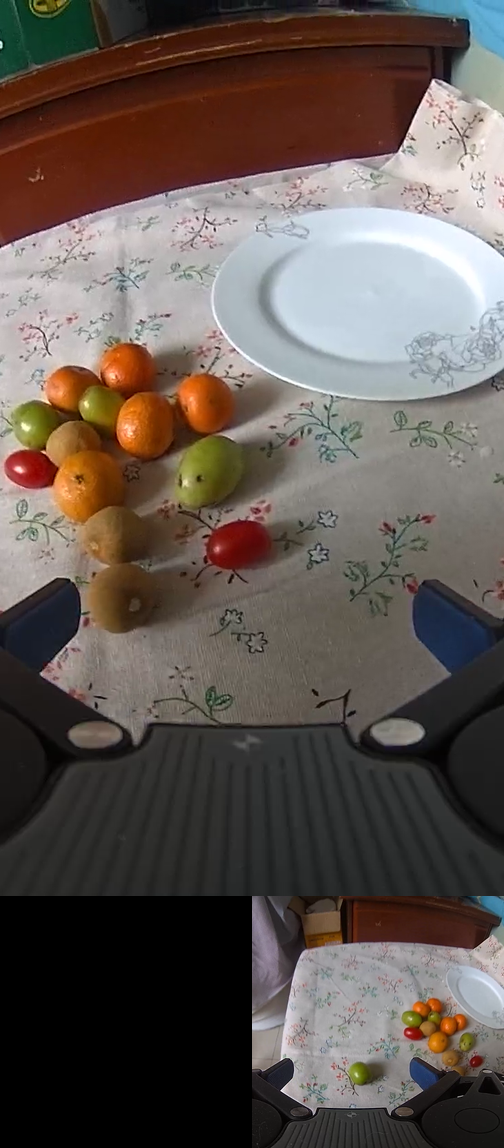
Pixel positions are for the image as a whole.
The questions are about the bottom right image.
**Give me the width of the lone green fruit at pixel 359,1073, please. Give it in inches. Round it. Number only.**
1

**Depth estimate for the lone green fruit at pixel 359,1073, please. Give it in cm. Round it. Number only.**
22

